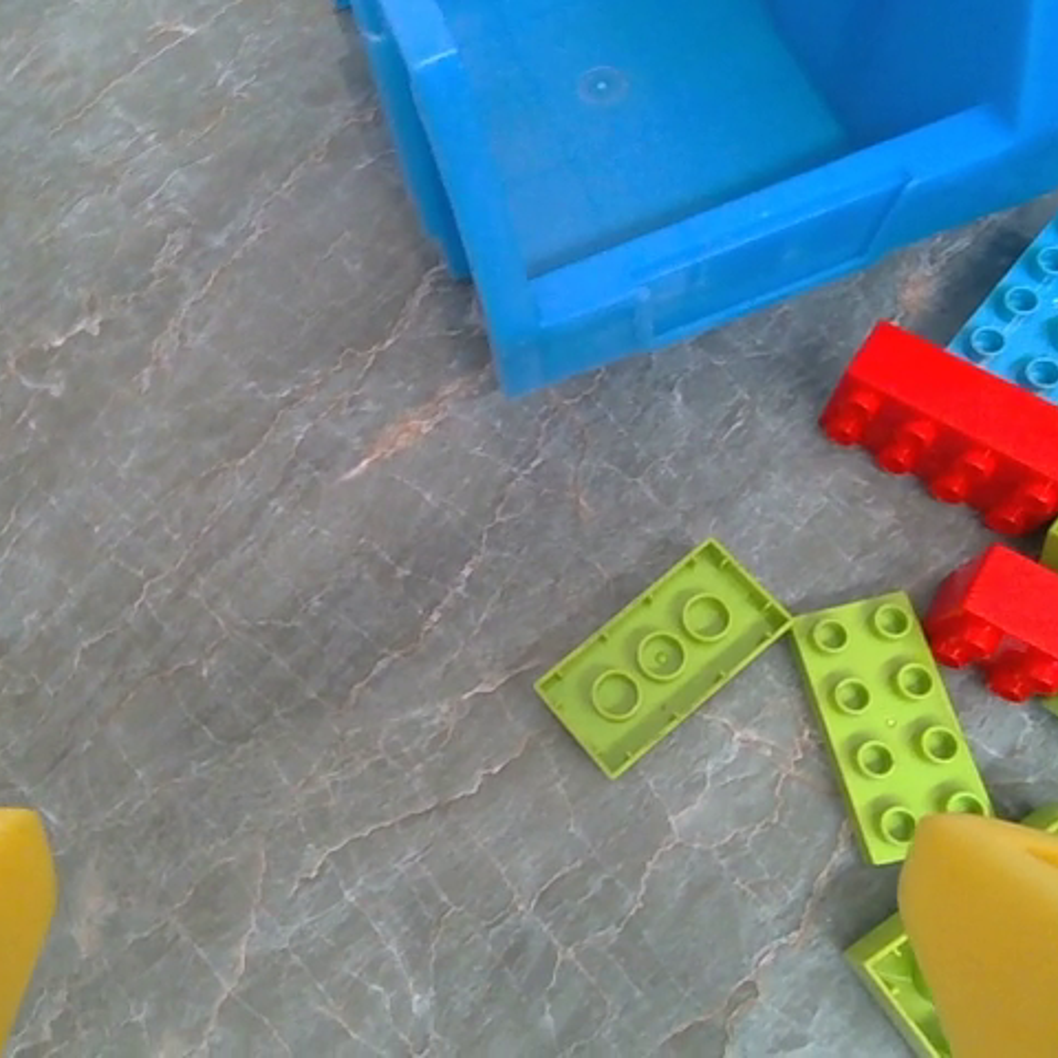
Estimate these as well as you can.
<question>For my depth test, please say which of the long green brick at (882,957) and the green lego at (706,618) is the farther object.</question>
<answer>The green lego</answer>
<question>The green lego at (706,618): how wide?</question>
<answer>3.2 centimetres</answer>
